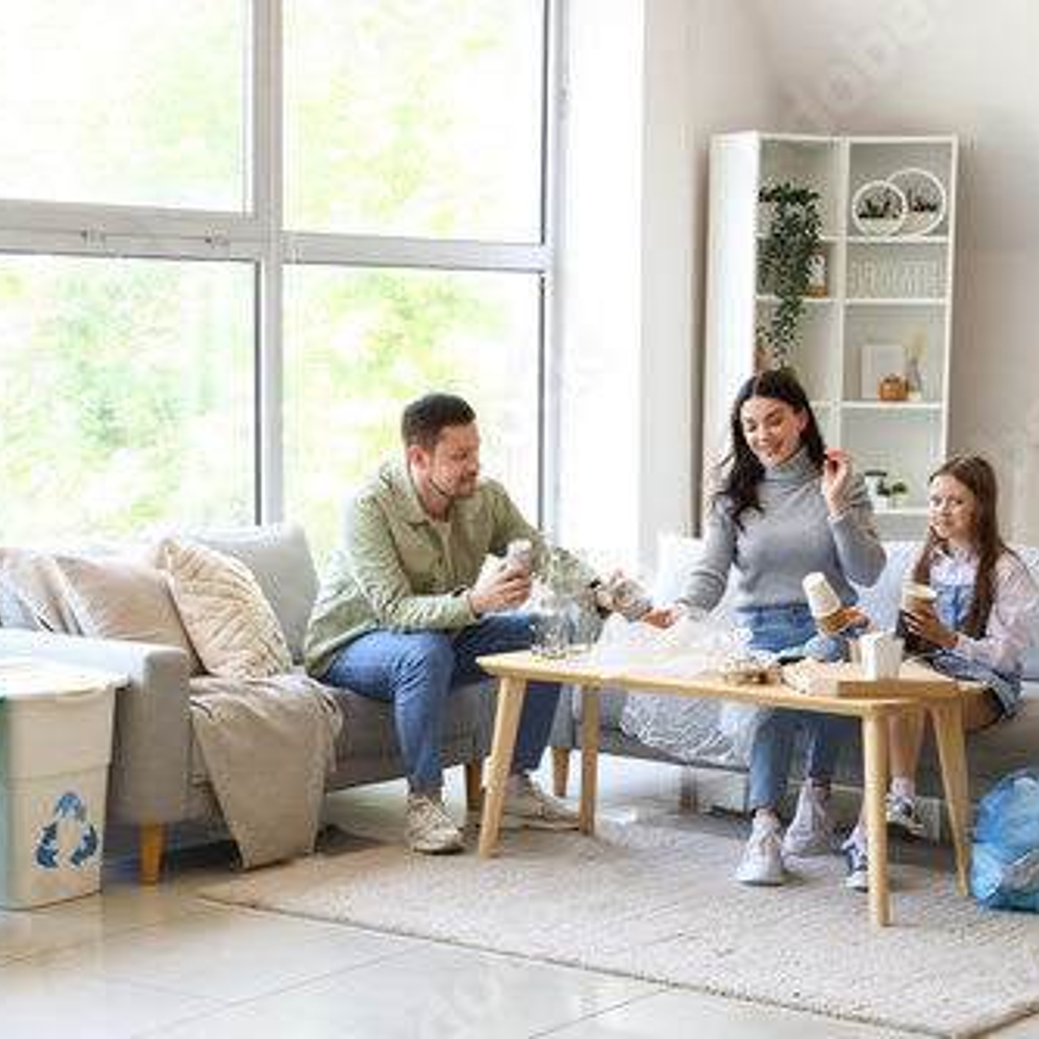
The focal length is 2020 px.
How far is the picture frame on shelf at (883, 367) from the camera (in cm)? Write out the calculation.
Endpoints: (877, 342), (877, 400)
Actual span ≈ 20.8 cm
Span in pixels = 400 − 342 = 58 px
Depth = focal length × actual span ÷ span in pixels = 2020 × 20.8 ÷ 58 = 724.4 cm
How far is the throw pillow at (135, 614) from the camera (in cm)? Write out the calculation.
Endpoints: (53, 557), (201, 671)
Actual span ≈ 42.9 cm
Span in pixels = √((201 − 53)² + (671 − 557)²) = 187 px
Depth = focal length × actual span ÷ span in pixels = 2020 × 42.9 ÷ 187 = 463.4 cm
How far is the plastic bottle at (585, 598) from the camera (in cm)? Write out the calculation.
Endpoints: (582, 549), (582, 649)
Actual span ≈ 22.4 cm
Span in pixels = 649 − 549 = 100 px
Depth = focal length × actual span ÷ span in pixels = 2020 × 22.4 ÷ 100 = 452.5 cm
